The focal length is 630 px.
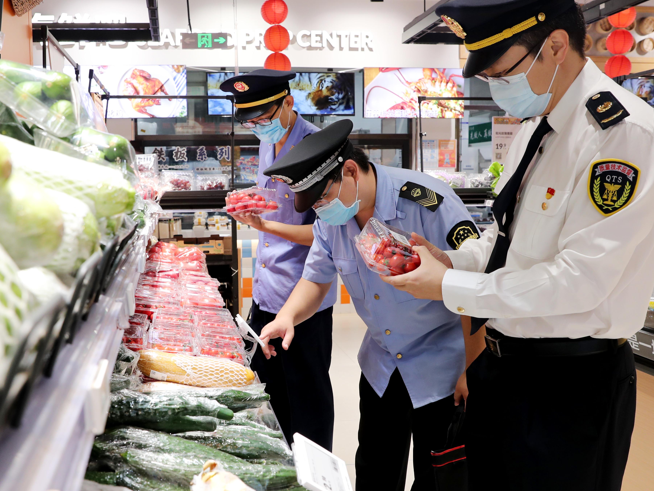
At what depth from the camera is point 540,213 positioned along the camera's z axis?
1.69 m

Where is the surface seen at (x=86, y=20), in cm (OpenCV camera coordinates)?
(-325, -304, 833)

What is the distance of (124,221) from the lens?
1.17 meters

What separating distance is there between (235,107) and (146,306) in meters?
1.55

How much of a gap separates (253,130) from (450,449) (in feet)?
6.37

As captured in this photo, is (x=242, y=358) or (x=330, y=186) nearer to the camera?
(x=242, y=358)

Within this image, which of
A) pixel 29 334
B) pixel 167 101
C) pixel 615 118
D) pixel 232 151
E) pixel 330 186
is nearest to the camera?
pixel 29 334

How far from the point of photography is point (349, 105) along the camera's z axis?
367 inches

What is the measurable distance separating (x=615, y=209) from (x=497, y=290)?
12.8 inches

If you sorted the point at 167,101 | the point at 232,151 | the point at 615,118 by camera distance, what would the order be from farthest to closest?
the point at 167,101
the point at 232,151
the point at 615,118

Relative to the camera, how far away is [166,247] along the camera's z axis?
317 cm

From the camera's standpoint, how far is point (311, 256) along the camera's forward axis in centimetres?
261

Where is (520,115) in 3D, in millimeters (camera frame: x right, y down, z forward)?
(527, -356, 1809)

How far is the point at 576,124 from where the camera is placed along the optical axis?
65.0 inches

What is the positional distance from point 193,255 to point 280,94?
93 cm

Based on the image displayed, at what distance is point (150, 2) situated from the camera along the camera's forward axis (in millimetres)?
3835

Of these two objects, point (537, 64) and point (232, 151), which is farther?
point (232, 151)

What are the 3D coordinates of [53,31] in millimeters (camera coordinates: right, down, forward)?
(-1797, -1403, 4024)

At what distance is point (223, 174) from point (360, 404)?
5026mm

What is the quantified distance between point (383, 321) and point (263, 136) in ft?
4.51

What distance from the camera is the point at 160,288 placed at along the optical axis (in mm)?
2181

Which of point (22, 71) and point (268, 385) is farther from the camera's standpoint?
point (268, 385)

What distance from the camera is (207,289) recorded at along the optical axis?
243 centimetres
